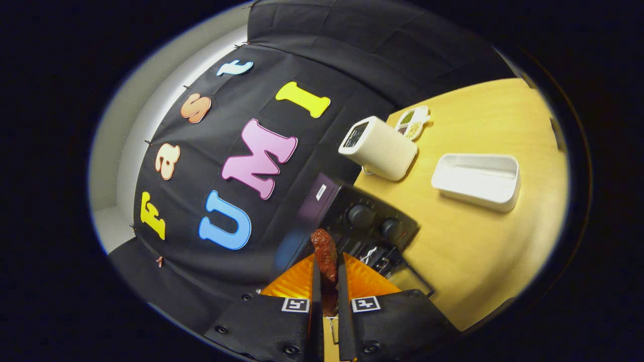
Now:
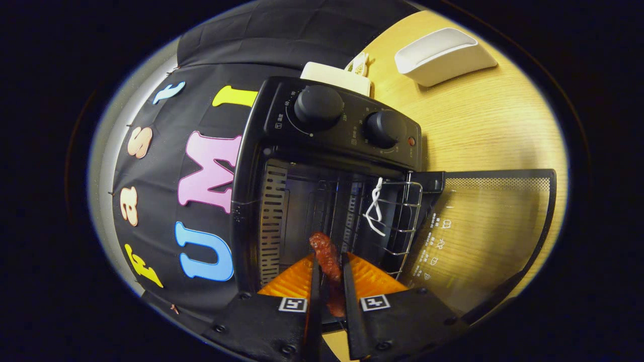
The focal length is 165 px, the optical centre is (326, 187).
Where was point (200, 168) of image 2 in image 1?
[250, 153]
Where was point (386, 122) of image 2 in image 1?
[391, 228]
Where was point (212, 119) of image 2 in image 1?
[272, 112]
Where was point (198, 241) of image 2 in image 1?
[225, 212]
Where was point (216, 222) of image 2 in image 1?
[248, 201]
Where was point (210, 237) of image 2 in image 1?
[238, 211]
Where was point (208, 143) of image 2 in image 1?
[264, 134]
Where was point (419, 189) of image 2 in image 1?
[390, 254]
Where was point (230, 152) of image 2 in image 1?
[282, 150]
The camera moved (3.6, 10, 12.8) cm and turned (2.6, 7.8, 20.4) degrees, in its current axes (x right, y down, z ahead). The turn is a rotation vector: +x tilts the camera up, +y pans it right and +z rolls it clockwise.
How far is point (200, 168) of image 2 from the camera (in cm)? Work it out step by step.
In image 1: (250, 153)
Lens distortion: too large to triangulate
Depth: about 56.9 cm
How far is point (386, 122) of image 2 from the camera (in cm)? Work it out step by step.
In image 1: (391, 228)
Lens distortion: too large to triangulate
Depth: about 10.9 cm
